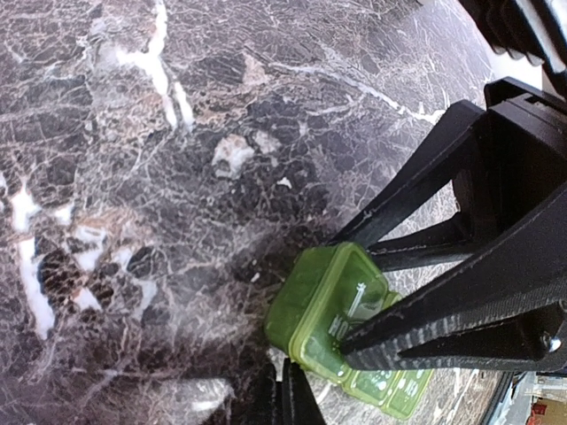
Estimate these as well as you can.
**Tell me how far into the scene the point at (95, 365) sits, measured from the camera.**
2.6 in

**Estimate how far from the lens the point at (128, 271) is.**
3.0 in

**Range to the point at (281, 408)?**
2.8 in

